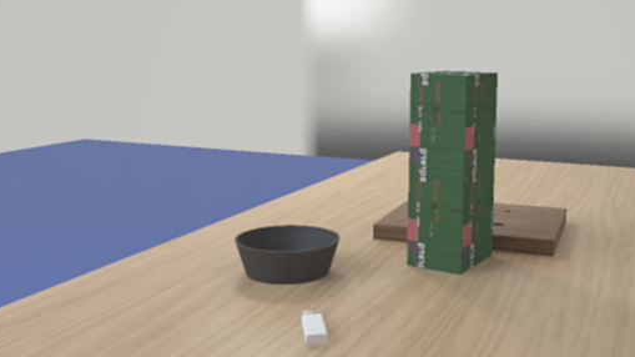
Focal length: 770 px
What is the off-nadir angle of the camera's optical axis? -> 79°
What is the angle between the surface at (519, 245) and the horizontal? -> 90°
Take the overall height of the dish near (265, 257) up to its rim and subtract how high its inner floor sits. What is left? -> 2.7 centimeters
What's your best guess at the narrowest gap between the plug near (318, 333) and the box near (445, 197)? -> 15.2 centimeters
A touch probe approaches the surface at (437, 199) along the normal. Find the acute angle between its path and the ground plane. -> 0°
